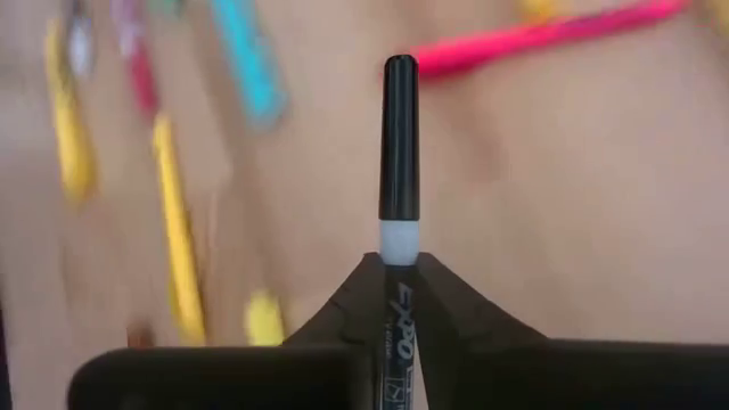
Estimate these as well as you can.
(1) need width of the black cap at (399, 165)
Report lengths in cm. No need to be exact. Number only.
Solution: 1
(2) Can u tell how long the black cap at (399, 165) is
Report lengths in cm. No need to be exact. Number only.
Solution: 5
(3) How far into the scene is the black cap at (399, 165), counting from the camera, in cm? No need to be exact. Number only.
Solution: 10
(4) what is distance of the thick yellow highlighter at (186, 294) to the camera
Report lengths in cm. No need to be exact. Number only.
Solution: 21
